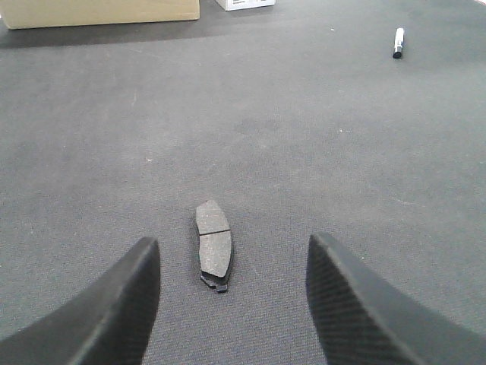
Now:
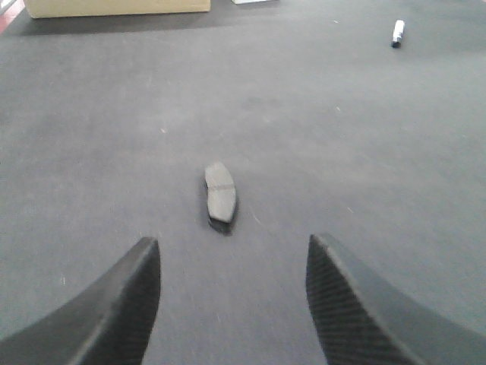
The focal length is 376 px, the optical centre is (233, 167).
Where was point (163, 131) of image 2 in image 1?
[149, 160]
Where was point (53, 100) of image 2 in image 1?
[27, 125]
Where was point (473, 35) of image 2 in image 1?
[478, 43]
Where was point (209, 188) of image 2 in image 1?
[200, 233]
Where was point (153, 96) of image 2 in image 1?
[137, 119]
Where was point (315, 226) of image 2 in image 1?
hidden
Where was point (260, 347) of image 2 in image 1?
out of view
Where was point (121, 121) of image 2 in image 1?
[102, 149]
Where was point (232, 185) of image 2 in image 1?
[227, 229]
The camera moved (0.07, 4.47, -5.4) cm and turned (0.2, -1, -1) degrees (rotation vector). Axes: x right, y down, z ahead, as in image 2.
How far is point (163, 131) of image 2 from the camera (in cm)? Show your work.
In image 1: (149, 160)
Lens distortion: small
With the camera's turn undone = (149, 160) rotated by (-0.2, 1, 1) degrees = (156, 160)
Parallax in y = 160 - 131 = 29 px
Pixels from centre = 160 - 167 = -7 px
Depth = (focal length * move down - pixels from centre * move ahead) / parallax = (376 * 4.47 - (-7) * (-5.4)) / 29 = (1680.72 - 37.8) / 29 = 1642.92 / 29 = 56.7 cm
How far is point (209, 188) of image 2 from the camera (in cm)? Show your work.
In image 1: (200, 233)
Lens distortion: small
With the camera's turn undone = (200, 233) rotated by (-0.2, 1, 1) degrees = (205, 234)
Parallax in y = 234 - 188 = 46 px
Pixels from centre = 234 - 167 = 67 px
Depth = (focal length * move down - pixels from centre * move ahead) / parallax = (376 * 4.47 - 67 * (-5.4)) / 46 = (1680.72 - (-361.8)) / 46 = 2042.52 / 46 = 44.4 cm
